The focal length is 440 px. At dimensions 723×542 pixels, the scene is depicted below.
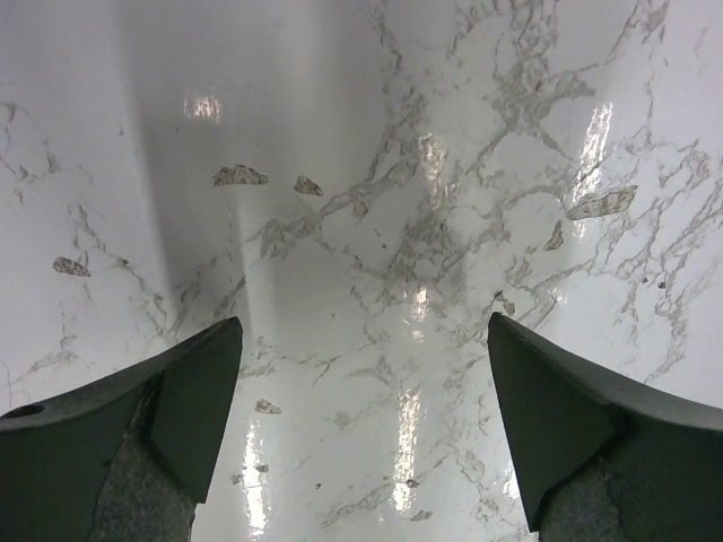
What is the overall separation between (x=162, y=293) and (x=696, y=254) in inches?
8.00

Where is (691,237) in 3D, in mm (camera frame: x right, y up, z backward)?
(127, 14, -172)

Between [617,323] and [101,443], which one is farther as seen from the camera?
[617,323]

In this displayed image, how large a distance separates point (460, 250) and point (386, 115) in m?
0.054

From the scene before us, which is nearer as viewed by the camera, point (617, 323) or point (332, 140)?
point (332, 140)

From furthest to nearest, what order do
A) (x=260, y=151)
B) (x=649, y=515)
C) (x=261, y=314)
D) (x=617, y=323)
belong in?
(x=617, y=323)
(x=261, y=314)
(x=260, y=151)
(x=649, y=515)

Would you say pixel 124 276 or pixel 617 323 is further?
pixel 617 323

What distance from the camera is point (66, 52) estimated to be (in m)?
0.115

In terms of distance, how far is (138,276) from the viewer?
5.67 inches

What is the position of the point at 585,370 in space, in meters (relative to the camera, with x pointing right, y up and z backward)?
(0.047, -0.021, -0.095)

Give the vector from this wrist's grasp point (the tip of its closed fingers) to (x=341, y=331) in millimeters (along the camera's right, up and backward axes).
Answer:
(-8, -3, -16)

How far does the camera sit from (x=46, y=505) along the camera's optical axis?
0.061 m

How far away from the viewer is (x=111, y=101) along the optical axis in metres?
0.122

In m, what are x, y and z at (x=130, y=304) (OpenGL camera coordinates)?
(-0.080, -0.011, -0.148)

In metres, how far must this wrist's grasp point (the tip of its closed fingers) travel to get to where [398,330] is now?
0.024

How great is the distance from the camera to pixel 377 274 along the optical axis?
157 millimetres

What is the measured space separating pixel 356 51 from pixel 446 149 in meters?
0.041

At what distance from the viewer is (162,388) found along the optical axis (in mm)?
91

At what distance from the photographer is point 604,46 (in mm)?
136

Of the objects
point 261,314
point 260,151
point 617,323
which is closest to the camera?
point 260,151

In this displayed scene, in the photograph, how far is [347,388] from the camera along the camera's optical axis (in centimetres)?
17.7

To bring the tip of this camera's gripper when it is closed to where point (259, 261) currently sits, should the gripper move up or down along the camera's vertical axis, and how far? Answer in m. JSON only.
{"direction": "up", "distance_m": 0.022}

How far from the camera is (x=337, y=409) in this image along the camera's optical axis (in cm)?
18.1

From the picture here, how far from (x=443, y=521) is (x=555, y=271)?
14.1cm

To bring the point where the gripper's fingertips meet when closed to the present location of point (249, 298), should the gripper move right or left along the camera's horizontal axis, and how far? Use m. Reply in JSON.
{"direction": "left", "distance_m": 0.040}

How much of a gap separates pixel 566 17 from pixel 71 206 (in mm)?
159

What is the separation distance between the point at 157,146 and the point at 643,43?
15.2 cm
